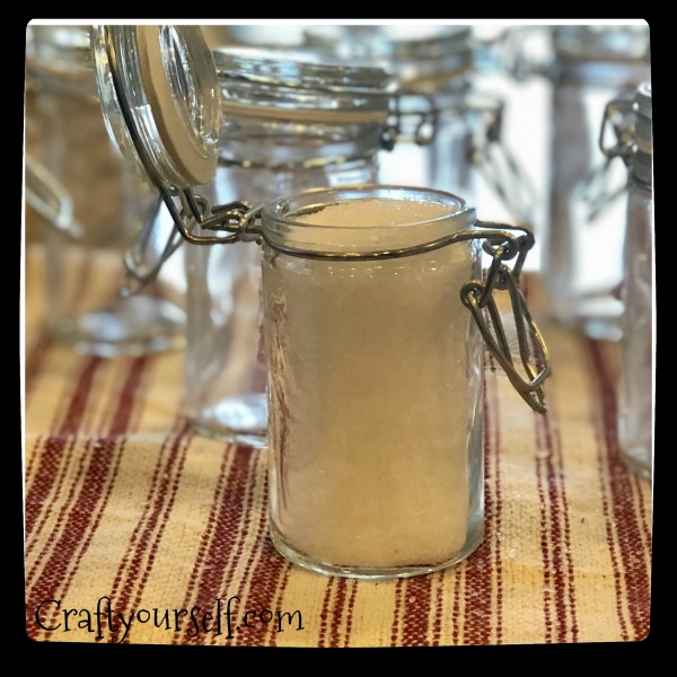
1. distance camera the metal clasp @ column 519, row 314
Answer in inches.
17 in
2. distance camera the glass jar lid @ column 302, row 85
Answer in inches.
18 in
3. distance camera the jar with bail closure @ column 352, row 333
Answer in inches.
16 in
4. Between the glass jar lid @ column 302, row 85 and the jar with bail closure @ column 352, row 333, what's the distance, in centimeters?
8 cm
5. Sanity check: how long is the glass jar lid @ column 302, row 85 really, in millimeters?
43 mm
